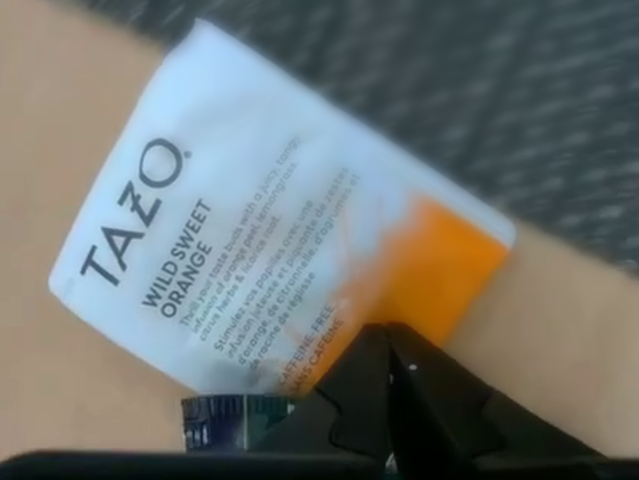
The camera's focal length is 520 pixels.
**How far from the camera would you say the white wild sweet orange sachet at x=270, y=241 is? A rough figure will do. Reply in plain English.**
Roughly 4 in.

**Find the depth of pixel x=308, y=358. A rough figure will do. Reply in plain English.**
The camera is 4 in from pixel x=308, y=358.

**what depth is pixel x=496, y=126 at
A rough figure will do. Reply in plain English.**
Its depth is about 4 in.

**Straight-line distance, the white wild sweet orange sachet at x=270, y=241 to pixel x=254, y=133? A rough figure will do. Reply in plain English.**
Around 1 in.

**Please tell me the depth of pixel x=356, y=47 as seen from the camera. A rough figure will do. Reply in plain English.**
Looks like 4 in.

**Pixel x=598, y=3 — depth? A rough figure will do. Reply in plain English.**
It's roughly 4 in from the lens.

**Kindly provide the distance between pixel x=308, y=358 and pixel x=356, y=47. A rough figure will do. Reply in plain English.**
The distance is about 3 in.

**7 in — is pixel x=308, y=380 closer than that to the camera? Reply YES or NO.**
YES

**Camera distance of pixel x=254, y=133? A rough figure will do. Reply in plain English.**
About 4 in from the camera.

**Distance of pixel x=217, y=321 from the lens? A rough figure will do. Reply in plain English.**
The depth is 4 in.

